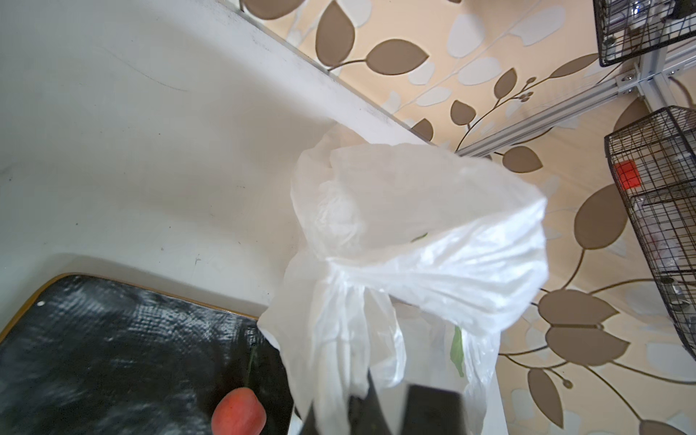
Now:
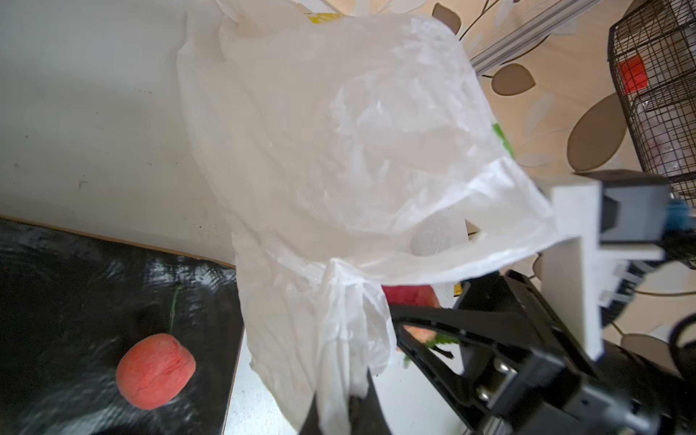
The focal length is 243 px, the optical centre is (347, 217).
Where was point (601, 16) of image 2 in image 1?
[599, 118]
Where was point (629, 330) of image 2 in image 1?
[647, 416]
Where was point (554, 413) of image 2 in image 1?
moved
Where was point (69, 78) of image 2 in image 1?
[197, 181]
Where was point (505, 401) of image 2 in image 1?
moved
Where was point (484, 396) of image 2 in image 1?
moved
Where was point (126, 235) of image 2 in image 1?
[219, 301]
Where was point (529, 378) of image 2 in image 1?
moved
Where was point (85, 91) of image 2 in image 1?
[205, 190]
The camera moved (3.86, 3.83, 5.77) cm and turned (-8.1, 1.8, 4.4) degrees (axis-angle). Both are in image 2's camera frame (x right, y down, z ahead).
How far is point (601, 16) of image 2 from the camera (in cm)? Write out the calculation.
Match in image 1: (599, 118)
Lens distortion: small, but non-square pixels can throw off triangulation
Depth ≈ 48.6 cm
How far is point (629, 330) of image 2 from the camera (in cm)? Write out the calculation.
Match in image 1: (647, 416)
Lens distortion: small, but non-square pixels can throw off triangulation
Depth ≈ 46.7 cm
